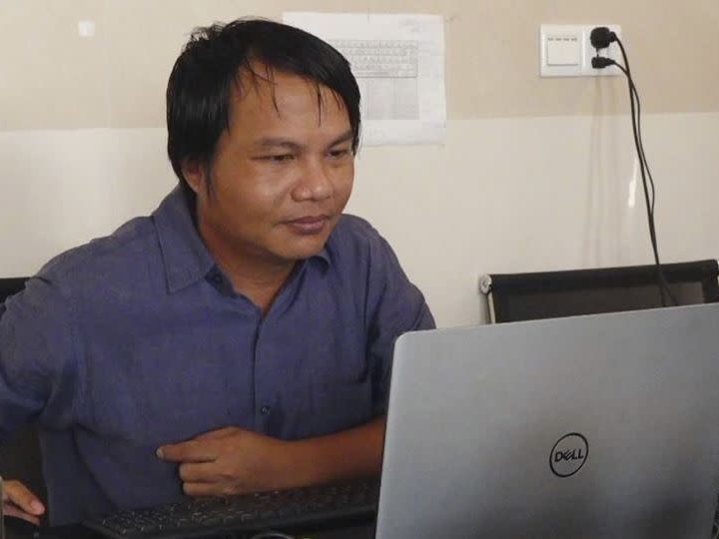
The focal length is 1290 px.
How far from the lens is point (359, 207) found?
2360mm

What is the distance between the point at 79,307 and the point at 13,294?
0.20m

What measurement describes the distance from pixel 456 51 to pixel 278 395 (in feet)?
3.04

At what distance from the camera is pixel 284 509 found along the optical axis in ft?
4.21

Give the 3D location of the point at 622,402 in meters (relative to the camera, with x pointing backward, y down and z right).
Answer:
(-1.14, 0.12, 0.23)

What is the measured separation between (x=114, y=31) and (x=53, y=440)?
71 centimetres

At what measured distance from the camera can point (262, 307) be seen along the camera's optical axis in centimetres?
177

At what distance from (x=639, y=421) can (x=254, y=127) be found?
717 mm

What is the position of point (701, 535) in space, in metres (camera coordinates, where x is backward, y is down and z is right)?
(-1.23, 0.25, 0.32)

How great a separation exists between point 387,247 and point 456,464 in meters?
0.87

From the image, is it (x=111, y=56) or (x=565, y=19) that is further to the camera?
(x=565, y=19)

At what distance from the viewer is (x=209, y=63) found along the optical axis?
1718 mm

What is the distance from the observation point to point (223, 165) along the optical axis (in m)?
1.71

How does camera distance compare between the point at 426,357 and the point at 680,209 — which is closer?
the point at 426,357

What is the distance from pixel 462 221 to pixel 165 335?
0.90 m

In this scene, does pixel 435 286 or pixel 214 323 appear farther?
pixel 435 286

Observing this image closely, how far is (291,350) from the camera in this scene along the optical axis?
1769mm

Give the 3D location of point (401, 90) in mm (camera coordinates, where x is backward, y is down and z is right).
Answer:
(-2361, -327, 77)

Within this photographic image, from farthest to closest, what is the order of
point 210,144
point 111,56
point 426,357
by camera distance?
1. point 111,56
2. point 210,144
3. point 426,357

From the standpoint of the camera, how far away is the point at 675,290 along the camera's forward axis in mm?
2544

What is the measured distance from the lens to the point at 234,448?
1.56 m

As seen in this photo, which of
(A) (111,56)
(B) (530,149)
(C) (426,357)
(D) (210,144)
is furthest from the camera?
(B) (530,149)

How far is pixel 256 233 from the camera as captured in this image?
5.52 feet
